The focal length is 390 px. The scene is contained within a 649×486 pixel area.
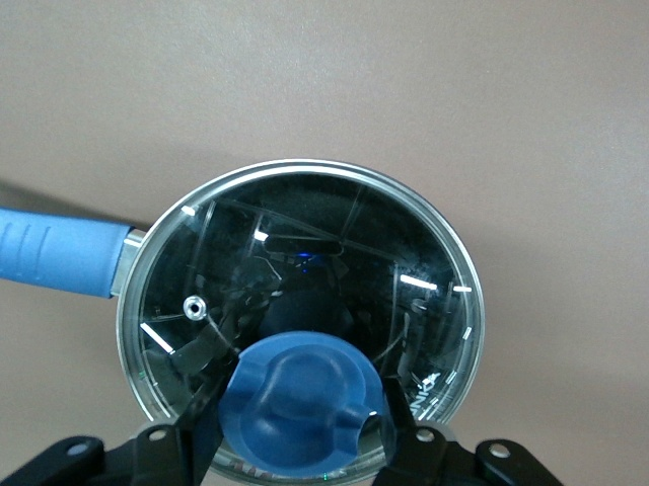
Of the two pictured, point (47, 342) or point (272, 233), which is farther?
point (47, 342)

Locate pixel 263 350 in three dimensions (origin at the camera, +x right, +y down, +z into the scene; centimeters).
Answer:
(-2.3, 3.7, 13.9)

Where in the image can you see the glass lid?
[305, 254]

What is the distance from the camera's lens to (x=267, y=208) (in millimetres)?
180

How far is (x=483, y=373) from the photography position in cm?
29.3

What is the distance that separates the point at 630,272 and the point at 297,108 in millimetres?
259

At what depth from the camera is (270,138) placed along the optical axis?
0.245 m

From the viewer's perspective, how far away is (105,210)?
0.824ft

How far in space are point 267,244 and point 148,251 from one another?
0.052 metres

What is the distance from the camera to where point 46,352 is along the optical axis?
0.274 metres

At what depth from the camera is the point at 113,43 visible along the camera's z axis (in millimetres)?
228

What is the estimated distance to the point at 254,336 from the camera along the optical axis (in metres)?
0.177

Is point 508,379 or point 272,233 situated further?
point 508,379

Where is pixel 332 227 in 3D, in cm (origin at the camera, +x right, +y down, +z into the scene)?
(0.2, -0.9, 18.6)

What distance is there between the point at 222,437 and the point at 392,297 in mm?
96

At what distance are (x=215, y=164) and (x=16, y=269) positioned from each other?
118 mm

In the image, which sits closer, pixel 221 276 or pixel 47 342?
pixel 221 276

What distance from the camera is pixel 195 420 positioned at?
124mm
